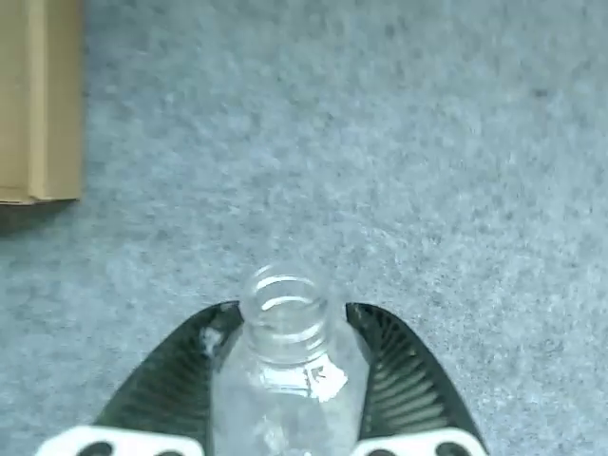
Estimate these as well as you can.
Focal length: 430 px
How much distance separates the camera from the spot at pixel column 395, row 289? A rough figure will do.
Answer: 0.23 m.
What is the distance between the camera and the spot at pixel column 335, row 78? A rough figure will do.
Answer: 0.22 m.
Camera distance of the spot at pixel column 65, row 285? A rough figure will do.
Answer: 0.22 m.
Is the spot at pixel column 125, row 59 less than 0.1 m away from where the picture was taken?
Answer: No.
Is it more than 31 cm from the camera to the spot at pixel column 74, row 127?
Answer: No.
